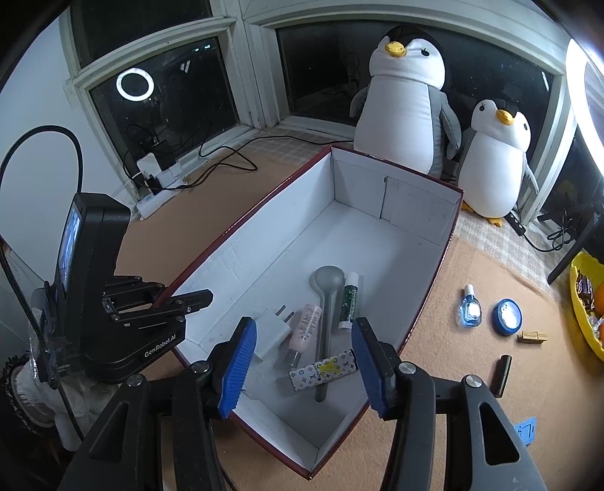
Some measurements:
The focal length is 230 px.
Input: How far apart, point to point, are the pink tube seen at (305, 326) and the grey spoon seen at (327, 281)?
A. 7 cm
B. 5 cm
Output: A. 7 cm
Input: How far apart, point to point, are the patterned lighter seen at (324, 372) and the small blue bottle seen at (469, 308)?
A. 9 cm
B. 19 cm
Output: B. 19 cm
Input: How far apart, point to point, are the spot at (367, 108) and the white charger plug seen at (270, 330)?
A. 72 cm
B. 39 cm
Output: B. 39 cm
